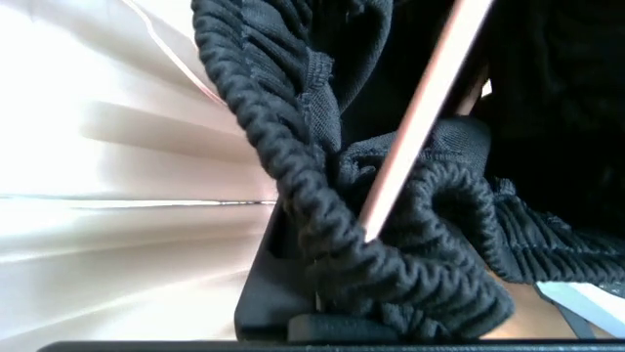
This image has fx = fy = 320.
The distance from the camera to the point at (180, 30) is 725 mm.
